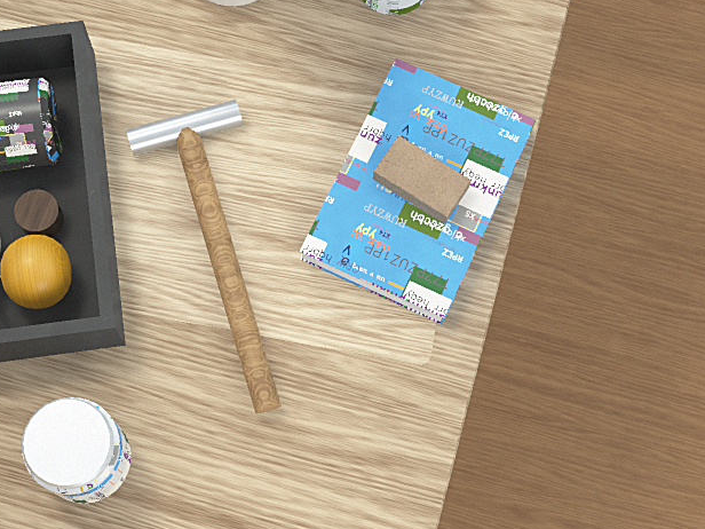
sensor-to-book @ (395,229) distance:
4.1 feet
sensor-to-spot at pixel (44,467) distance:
3.6 feet
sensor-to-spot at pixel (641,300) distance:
6.4 feet
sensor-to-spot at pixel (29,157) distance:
4.0 feet
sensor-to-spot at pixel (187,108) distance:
4.3 feet
